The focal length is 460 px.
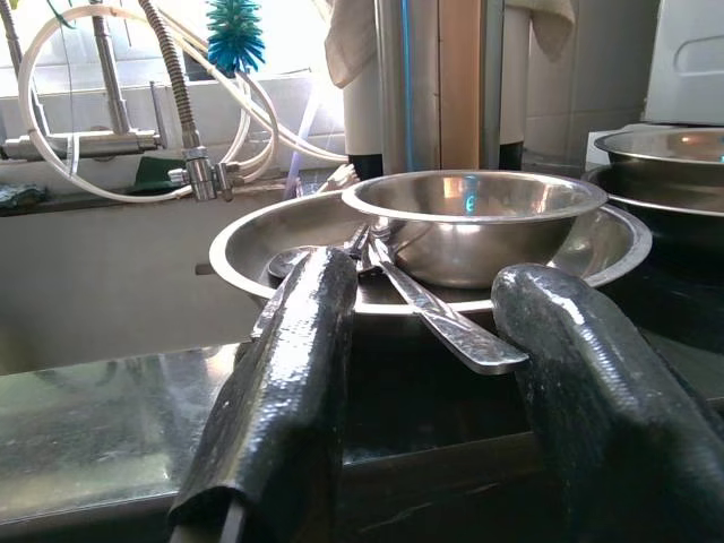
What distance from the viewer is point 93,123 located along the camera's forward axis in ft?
1.925

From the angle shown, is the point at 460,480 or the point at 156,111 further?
the point at 156,111

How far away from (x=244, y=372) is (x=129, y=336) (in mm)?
669

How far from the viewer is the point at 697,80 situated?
0.465m

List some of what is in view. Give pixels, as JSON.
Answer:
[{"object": "spoons", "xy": [441, 322]}]

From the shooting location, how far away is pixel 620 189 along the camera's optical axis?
277mm

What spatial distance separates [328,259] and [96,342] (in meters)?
0.669

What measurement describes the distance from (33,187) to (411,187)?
55.1 cm

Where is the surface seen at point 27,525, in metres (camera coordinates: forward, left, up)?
(0.118, 0.088, -0.068)

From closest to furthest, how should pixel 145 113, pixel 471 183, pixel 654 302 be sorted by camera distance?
1. pixel 654 302
2. pixel 471 183
3. pixel 145 113

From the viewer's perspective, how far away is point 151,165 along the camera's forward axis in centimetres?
60.0

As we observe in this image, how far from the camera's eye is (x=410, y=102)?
1.334 feet

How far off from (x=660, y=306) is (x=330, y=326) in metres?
0.186

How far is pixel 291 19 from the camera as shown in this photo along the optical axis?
1.933 ft

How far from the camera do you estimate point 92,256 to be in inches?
23.43

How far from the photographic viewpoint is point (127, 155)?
0.580 meters

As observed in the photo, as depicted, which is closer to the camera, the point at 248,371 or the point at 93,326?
the point at 248,371

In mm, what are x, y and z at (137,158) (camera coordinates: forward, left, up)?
(601, 303, 142)
